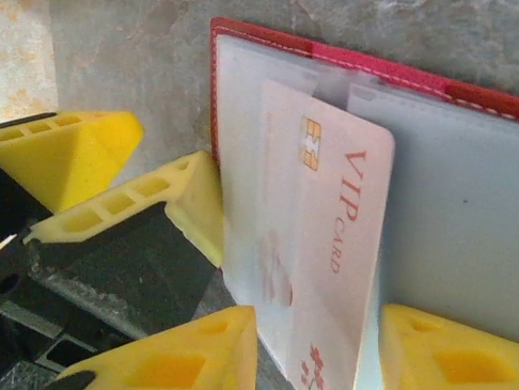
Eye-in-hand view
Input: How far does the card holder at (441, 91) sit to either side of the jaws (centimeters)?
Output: right 2.5
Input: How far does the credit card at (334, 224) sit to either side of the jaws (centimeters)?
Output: right 0.4
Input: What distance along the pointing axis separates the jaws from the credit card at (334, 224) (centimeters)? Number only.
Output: 1.7
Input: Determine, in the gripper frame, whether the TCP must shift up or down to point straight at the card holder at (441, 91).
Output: up
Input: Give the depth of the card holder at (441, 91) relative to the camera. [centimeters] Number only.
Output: 8.4
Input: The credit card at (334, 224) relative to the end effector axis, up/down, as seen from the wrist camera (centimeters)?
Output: up 1.5
